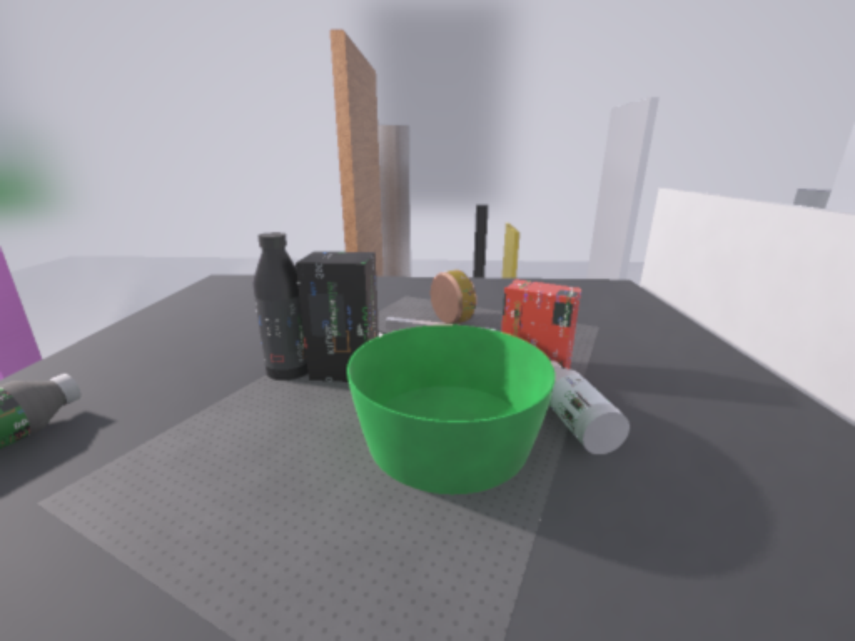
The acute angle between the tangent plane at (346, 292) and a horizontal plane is 90°.
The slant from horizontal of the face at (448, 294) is 89°.
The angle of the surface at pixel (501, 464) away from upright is 12°.
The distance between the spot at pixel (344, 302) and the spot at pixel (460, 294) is 21.5 centimeters.
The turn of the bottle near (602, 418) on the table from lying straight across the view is 79°.
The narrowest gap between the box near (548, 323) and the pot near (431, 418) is 6.1 centimeters.
